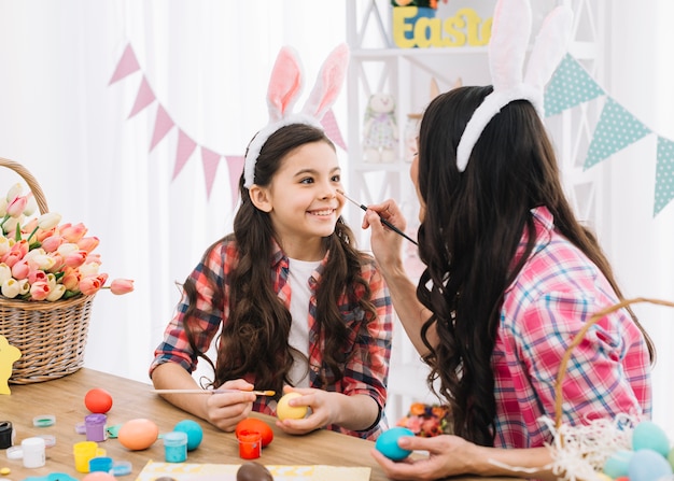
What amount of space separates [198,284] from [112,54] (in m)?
1.76

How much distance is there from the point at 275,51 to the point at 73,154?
0.88 meters

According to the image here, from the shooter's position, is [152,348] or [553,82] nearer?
[553,82]

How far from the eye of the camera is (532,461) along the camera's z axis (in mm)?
1204

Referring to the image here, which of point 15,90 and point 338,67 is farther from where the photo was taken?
point 15,90

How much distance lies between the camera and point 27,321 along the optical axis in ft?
5.57

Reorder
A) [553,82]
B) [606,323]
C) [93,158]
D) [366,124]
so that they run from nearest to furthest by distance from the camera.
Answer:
[606,323] < [553,82] < [366,124] < [93,158]

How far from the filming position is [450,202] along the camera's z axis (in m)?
1.43

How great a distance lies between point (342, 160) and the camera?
129 inches

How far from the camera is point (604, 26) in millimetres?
2699

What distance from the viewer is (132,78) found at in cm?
339

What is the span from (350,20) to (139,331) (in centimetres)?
152

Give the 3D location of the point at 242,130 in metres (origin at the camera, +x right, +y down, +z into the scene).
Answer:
(-0.35, -0.41, 3.32)

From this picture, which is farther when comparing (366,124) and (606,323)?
(366,124)

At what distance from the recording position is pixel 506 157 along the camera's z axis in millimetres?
1379

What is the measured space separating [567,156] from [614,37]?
41cm

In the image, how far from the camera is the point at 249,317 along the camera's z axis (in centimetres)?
186

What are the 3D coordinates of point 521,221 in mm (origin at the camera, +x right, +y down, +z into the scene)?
(286, -30, 1372)

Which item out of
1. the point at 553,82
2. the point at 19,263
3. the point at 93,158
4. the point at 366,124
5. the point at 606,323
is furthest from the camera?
the point at 93,158

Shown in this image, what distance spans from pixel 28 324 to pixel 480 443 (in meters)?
0.88

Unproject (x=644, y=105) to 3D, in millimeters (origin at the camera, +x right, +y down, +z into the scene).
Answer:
(914, -400, 2635)

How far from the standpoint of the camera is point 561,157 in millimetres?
2586

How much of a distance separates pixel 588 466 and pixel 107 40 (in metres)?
2.81
